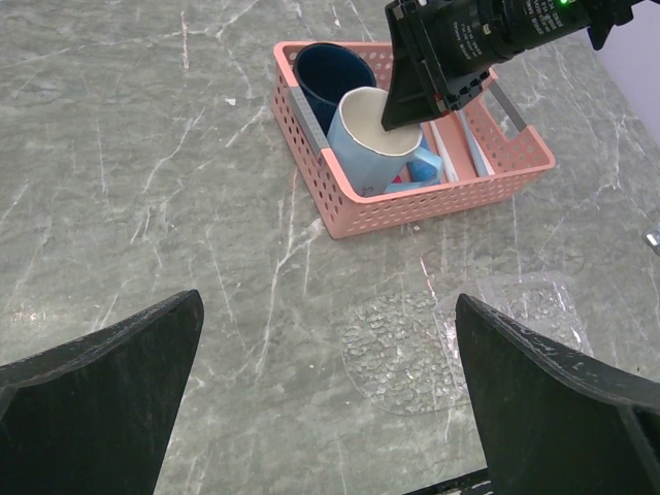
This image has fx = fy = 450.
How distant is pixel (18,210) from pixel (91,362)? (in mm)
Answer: It's about 371 millimeters.
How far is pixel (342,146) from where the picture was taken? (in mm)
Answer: About 411 millimeters.
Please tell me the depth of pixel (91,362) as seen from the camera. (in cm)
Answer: Its depth is about 8.7 centimeters.
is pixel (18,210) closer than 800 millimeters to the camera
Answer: yes
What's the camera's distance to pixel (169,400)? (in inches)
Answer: The camera is 4.9 inches from pixel (169,400).
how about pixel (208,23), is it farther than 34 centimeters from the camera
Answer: yes
